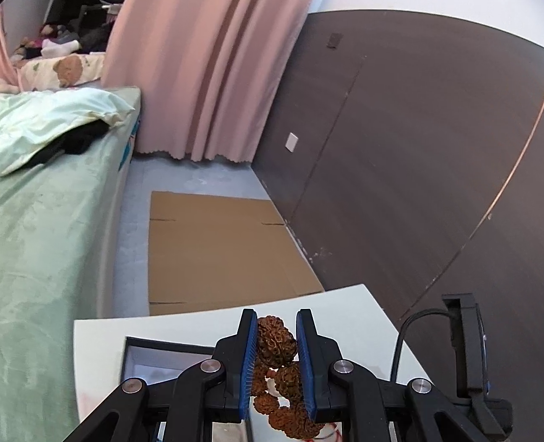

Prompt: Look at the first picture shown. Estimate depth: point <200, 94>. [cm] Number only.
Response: 128

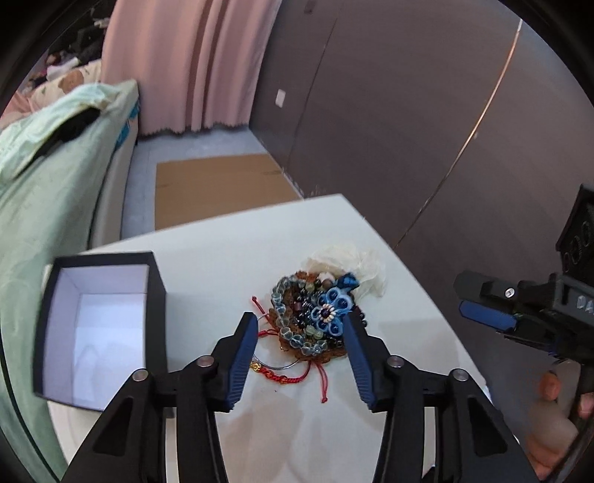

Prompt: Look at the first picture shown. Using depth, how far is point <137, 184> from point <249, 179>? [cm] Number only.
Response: 70

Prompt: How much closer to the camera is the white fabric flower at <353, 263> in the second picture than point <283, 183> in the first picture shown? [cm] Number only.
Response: 113

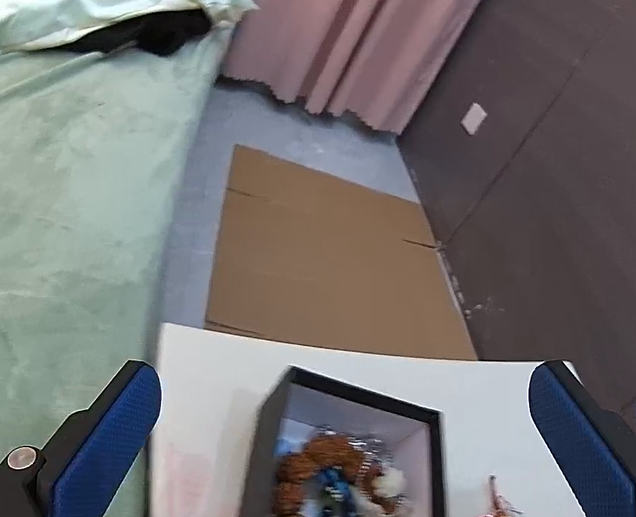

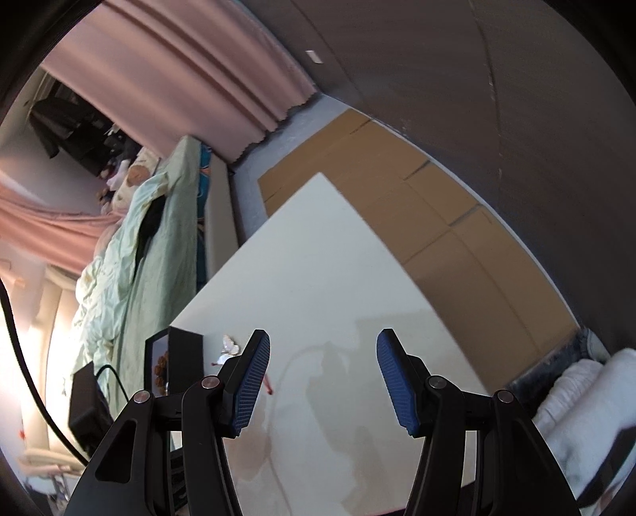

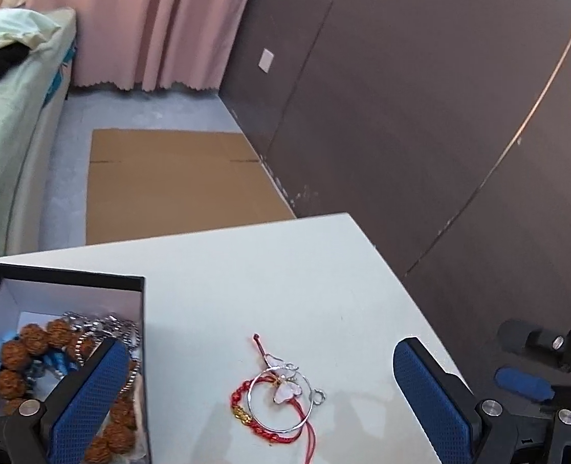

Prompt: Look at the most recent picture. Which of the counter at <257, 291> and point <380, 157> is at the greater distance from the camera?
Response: point <380, 157>

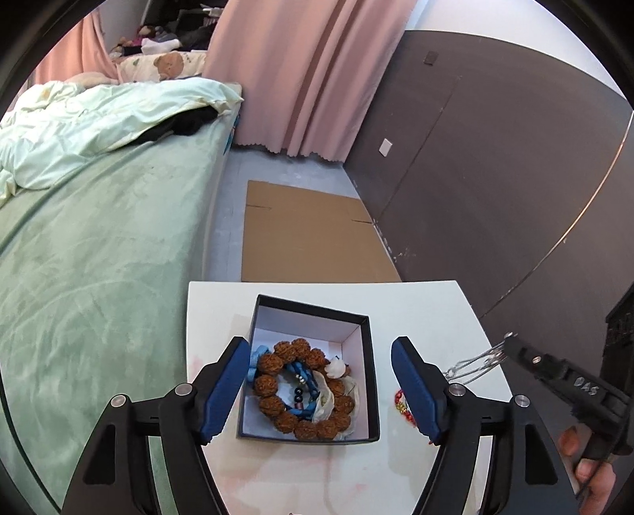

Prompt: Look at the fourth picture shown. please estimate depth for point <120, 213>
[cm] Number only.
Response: 135

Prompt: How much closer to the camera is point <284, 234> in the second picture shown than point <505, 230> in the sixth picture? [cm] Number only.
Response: 32

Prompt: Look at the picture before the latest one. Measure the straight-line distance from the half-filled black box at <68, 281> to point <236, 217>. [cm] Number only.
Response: 82

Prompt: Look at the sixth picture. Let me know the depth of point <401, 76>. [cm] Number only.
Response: 106

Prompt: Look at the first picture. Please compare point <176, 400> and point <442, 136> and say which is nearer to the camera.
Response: point <176, 400>

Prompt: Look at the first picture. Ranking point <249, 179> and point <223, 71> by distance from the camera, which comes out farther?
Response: point <249, 179>

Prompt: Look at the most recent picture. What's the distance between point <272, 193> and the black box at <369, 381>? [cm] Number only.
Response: 113

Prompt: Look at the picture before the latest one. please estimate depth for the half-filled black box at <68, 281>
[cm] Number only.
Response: 15

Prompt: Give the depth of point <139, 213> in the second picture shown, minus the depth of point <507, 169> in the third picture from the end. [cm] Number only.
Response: 38

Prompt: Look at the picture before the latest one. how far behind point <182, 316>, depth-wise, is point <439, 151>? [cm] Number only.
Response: 39

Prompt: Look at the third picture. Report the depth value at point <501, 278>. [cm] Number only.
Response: 104

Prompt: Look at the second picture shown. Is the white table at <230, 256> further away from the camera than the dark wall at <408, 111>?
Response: no

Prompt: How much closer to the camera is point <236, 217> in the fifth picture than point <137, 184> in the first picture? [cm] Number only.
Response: 24

